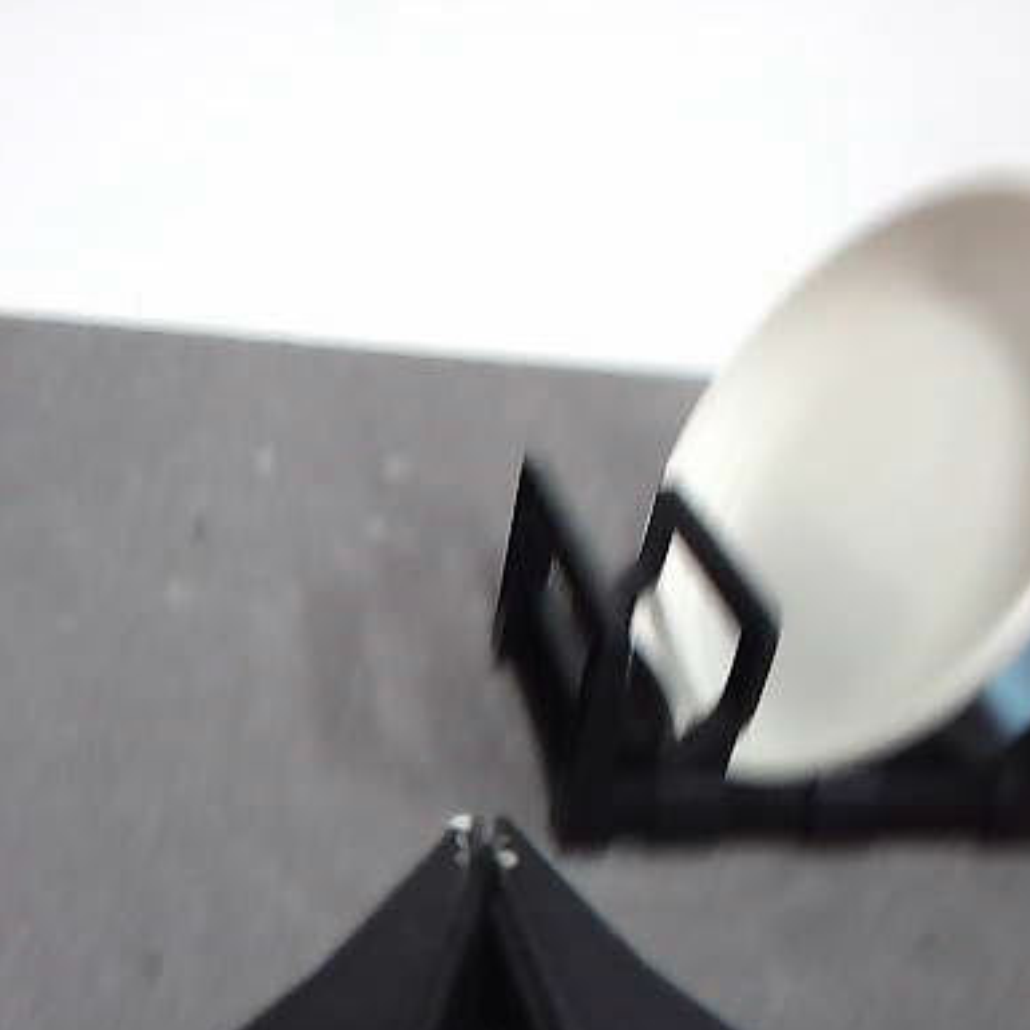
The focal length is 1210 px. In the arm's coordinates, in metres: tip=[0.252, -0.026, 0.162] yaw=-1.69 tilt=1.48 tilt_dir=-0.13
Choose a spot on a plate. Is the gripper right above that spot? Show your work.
Plate: pixel (916, 464)
Going straight down, the gripper lands: below the picture
Error right in the picture ≈ 0.152 m
Error up in the picture ≈ 0.281 m
Picture right, in the arm's axes = (cos(yaw), sin(yaw)) = (cos(-1.69), sin(-1.69)) = (-0.119, -0.993)
Picture up, in the arm's axes = (-sin(yaw), cos(yaw)) = (0.993, -0.119)
Move = error right · picture right + error up · picture up = 0.152 · (-0.119, -0.993) + 0.281 · (0.993, -0.119) = (0.261, -0.184) m
Target = tip + move = (0.252, -0.026) + (0.261, -0.184) = (0.513, -0.210) m
Length of the move = √(0.261² + (-0.184)²) = 0.319 m
Lined up (within 0.02 m)? 0.319 ≥ 0.02, so no
